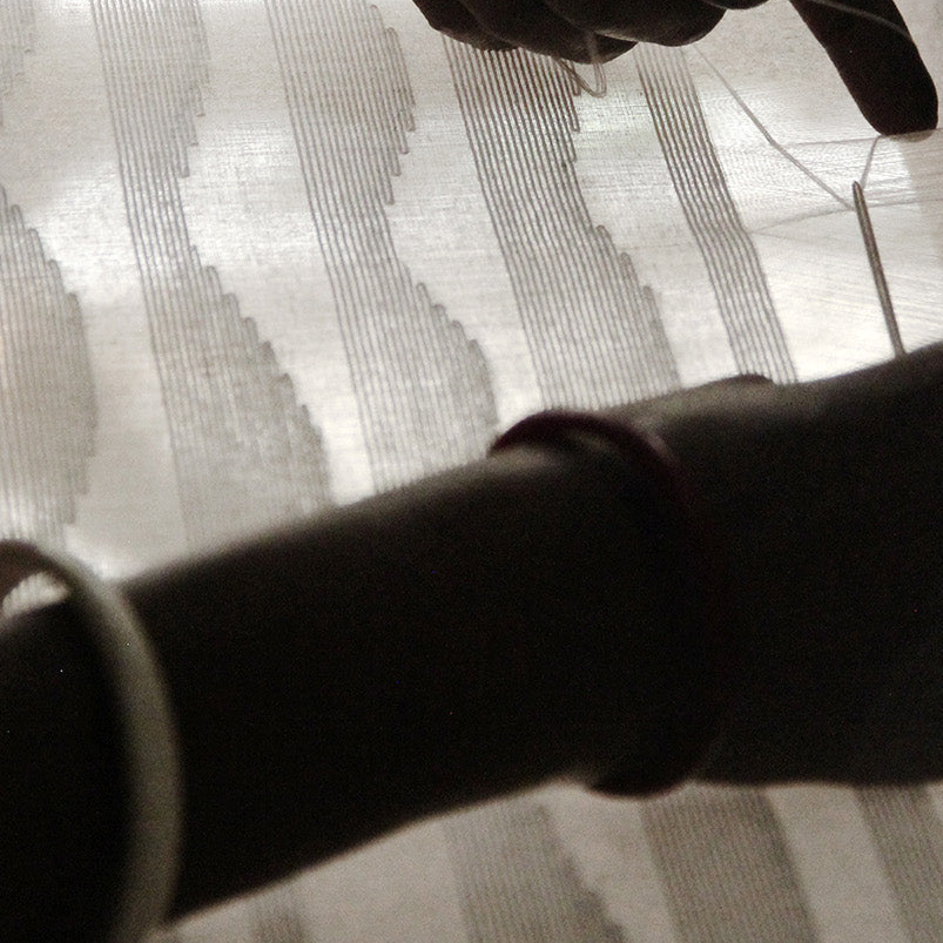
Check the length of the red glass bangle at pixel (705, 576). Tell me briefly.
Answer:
Maybe 5.9 centimetres.
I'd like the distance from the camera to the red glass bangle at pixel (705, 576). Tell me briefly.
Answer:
Roughly 39.5 centimetres from the viewpoint.
